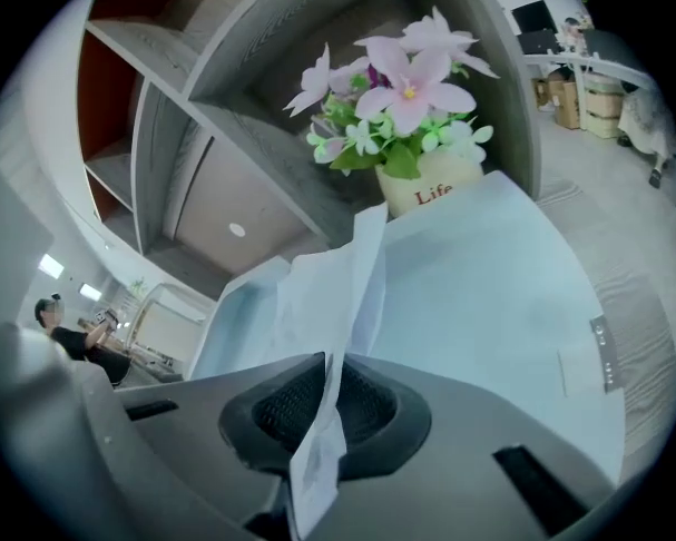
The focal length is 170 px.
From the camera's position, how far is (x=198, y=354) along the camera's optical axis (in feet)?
0.837

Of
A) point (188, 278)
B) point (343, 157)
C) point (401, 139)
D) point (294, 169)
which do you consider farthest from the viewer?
point (188, 278)

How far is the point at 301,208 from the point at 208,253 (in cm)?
56.6

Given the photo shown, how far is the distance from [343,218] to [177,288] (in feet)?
5.095

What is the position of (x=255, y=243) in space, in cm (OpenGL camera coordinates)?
(-23.9, 8.0, -45.5)

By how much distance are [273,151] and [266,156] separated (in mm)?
18

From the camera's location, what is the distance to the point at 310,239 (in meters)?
0.375

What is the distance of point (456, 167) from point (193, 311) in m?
1.911

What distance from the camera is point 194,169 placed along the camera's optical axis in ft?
0.878

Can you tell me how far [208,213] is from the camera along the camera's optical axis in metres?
0.376

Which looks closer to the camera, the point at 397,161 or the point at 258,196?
the point at 397,161

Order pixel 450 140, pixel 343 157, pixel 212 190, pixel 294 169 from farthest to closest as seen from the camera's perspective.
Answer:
1. pixel 212 190
2. pixel 294 169
3. pixel 343 157
4. pixel 450 140

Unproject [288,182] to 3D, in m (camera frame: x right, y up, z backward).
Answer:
(-0.057, 0.105, -0.180)

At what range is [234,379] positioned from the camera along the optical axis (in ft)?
0.215

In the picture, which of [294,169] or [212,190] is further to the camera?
[212,190]

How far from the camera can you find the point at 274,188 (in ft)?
0.542

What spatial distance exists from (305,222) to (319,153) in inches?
3.42

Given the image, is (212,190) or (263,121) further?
(212,190)

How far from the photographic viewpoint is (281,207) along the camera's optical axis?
345mm

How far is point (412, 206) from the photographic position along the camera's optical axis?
171 mm

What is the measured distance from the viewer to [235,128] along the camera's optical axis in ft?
0.423

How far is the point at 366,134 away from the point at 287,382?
0.508 feet

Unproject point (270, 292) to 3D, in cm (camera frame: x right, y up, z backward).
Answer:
(-14.0, -4.5, -32.9)
